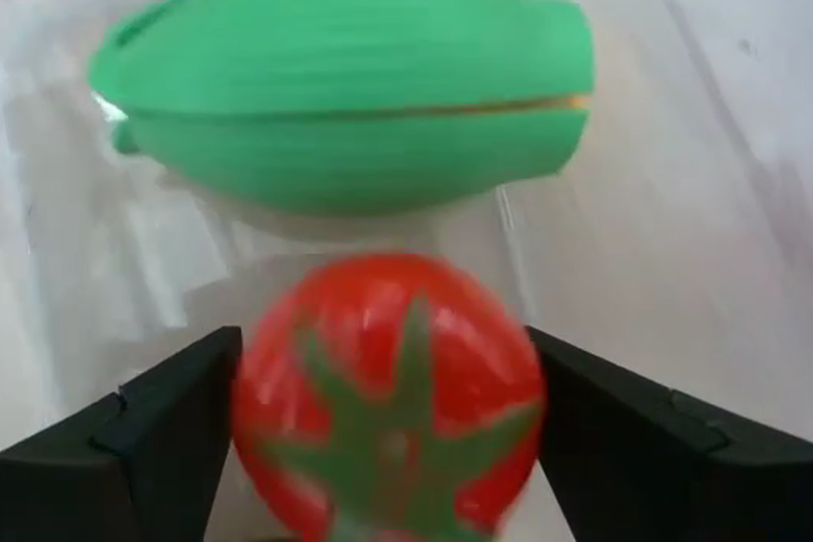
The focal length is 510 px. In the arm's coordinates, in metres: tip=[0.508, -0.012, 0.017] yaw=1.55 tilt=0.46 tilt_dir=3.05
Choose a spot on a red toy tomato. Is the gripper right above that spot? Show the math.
Red toy tomato: pixel (389, 393)
Going straight down, the gripper lands at: (379, 353)
Error right in the image ≈ -0.004 m
Error up in the image ≈ -0.004 m
Image right, in the arm's axes = (cos(yaw), sin(yaw)) = (cos(1.55), sin(1.55)) = (0.021, 1.000)
Image up, in the arm's axes = (-sin(yaw), cos(yaw)) = (-1.000, 0.021)
Move = error right · image right + error up · image up = -0.004 · (0.021, 1.000) + (-0.004) · (-1.000, 0.021) = (0.004, -0.004) m
Target = tip + move = (0.508, -0.012) + (0.004, -0.004) = (0.512, -0.016) m
Distance to move = √(0.004² + (-0.004)²) = 0.006 m
Lined up (within 0.02 m)? 0.006 < 0.02, so yes
